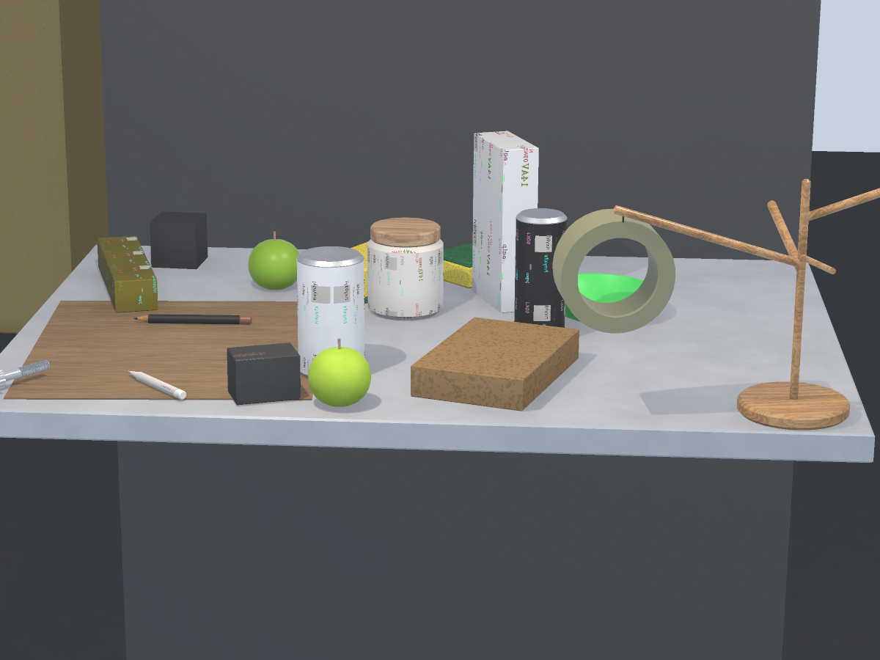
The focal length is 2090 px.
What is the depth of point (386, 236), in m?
2.234
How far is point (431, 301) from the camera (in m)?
2.257
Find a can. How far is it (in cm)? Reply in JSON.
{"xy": [329, 301], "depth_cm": 202.7}
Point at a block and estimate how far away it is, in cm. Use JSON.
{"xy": [178, 240], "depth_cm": 244.3}
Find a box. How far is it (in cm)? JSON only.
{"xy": [263, 373], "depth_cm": 198.3}
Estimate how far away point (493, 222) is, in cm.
228.1
